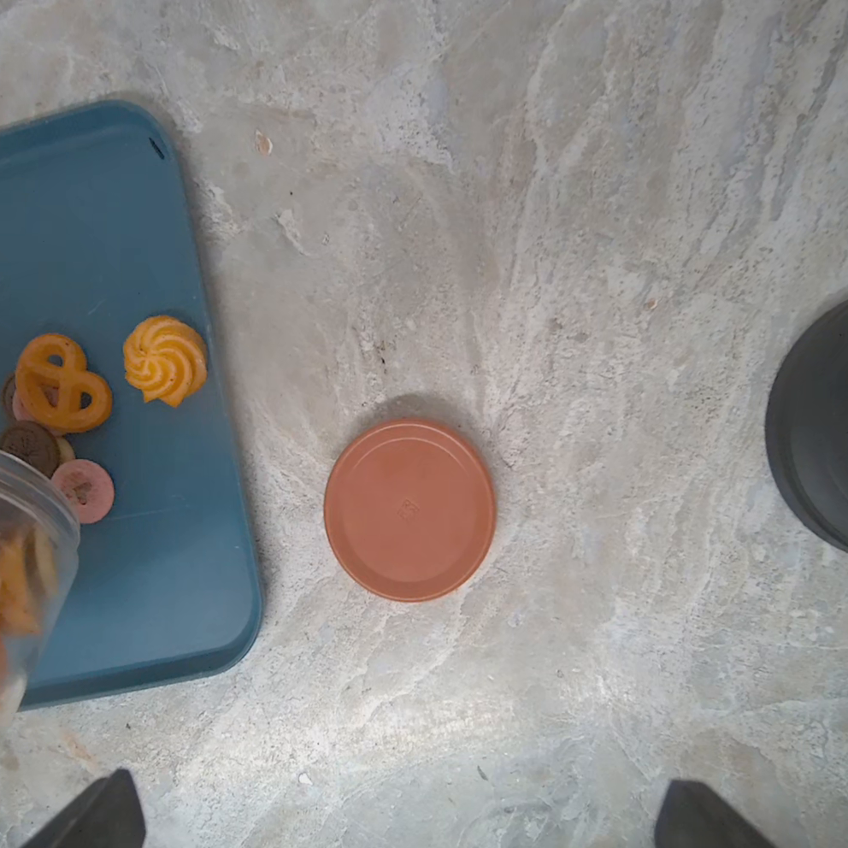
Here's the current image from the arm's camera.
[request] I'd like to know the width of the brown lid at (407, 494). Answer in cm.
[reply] 8 cm
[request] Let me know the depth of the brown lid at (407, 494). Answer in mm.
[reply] 272 mm
